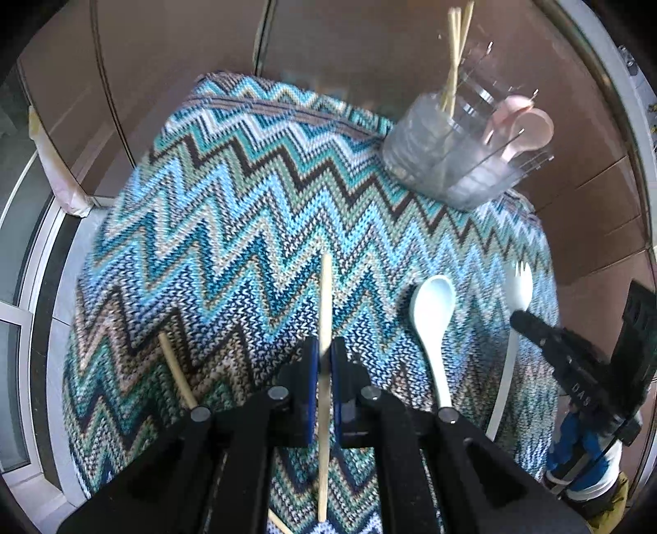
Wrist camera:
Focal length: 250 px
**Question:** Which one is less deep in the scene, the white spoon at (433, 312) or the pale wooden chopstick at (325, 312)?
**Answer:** The pale wooden chopstick

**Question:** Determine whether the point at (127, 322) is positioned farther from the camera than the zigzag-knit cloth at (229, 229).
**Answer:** No

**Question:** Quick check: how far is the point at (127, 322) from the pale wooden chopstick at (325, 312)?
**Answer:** 125 mm

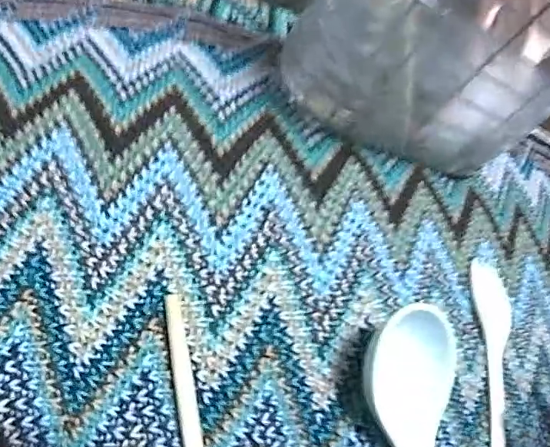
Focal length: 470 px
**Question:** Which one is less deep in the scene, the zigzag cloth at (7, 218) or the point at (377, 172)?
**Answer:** The zigzag cloth at (7, 218)

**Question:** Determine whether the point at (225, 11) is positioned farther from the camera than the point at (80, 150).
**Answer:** Yes

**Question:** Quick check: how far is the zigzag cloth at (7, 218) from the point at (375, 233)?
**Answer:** 154 mm

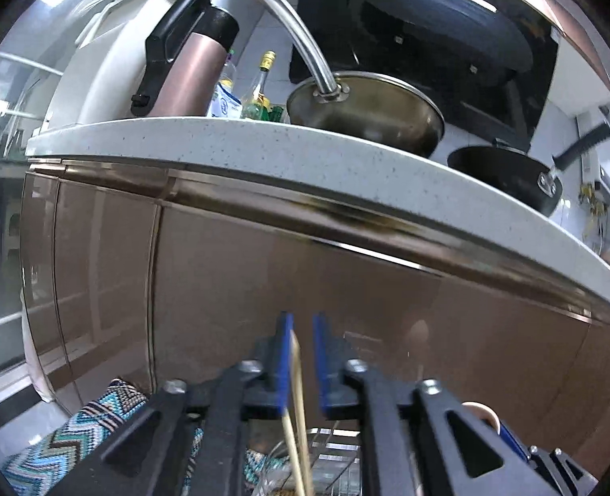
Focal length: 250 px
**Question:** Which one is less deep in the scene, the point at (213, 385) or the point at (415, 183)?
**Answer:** The point at (213, 385)

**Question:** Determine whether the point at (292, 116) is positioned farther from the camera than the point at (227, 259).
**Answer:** Yes

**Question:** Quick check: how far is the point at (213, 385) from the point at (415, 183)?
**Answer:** 171 mm

